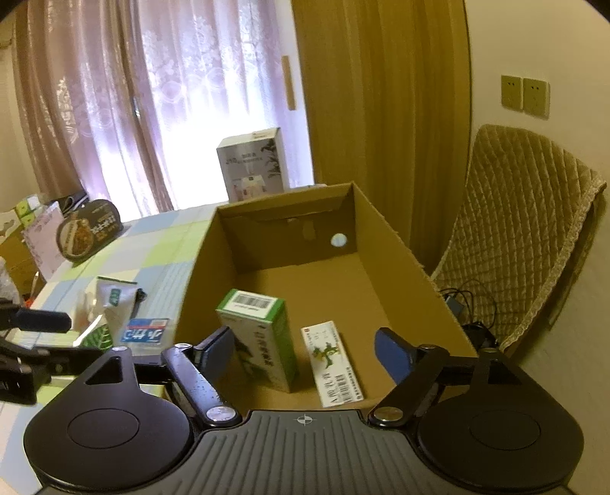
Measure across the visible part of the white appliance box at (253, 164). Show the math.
Actual span ≈ 13.8 cm
Edge pixels: (221, 171), (284, 158)
Span in pixels = √((284 - 221)² + (171 - 158)²) = 64 px
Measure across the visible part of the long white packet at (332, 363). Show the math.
Actual span ≈ 3.9 cm
Edge pixels: (312, 370), (349, 359)
Span in pixels = √((349 - 312)² + (370 - 359)²) = 39 px
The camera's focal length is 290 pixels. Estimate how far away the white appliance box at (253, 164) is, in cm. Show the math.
Distance from the camera = focal length · actual span / span in pixels = 290 · 13.8 / 64 = 62.5 cm
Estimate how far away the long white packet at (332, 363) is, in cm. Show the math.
Distance from the camera = focal length · actual span / span in pixels = 290 · 3.9 / 39 = 29.0 cm
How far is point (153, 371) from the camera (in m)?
0.07
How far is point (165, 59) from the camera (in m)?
1.13
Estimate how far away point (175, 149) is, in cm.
139.3
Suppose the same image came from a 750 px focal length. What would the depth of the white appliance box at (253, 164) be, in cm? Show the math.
Distance from the camera = focal length · actual span / span in pixels = 750 · 13.8 / 64 = 161.7 cm
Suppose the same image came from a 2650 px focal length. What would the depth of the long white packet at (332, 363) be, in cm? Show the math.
Distance from the camera = focal length · actual span / span in pixels = 2650 · 3.9 / 39 = 265.0 cm
